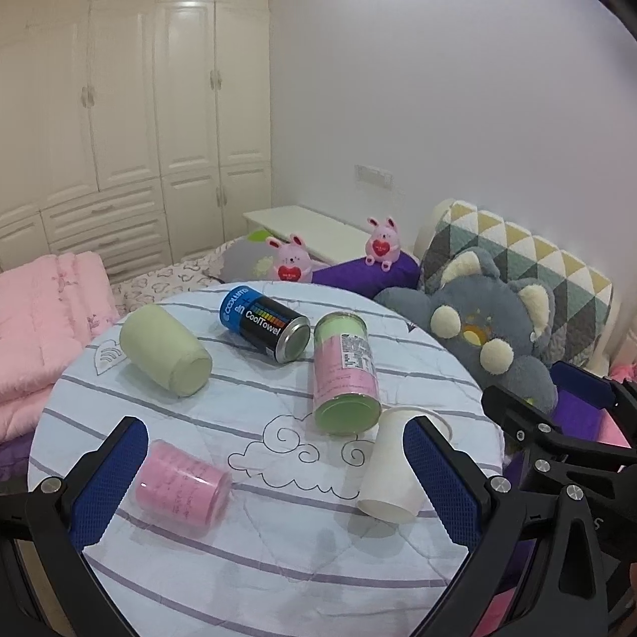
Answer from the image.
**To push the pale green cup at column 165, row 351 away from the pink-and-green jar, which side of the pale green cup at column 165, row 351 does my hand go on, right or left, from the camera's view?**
right

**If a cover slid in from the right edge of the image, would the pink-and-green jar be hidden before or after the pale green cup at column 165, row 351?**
before

